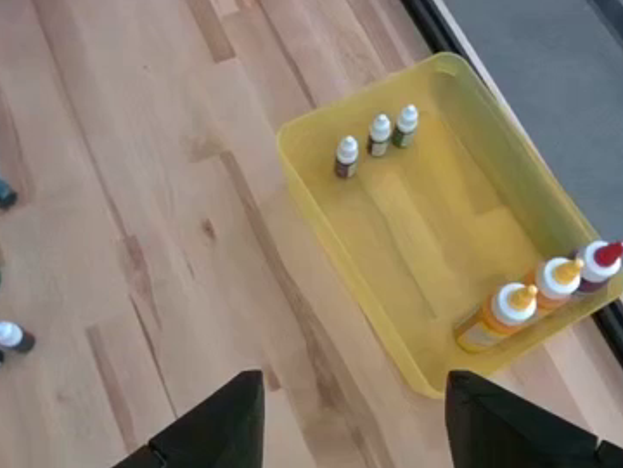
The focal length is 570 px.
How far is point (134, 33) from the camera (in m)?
0.560
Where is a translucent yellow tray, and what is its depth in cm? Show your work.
Location: (523, 215)
Endpoints: (377, 83), (533, 345)
Size in the image = sqrt((533 - 377)^2 + (345 - 83)^2) = 305 px
True size ≈ 25.2 cm
Depth = focal length * true size / size in the image = 570 * 25.2 / 305 = 47.1 cm
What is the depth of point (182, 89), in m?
0.543
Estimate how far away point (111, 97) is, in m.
0.536
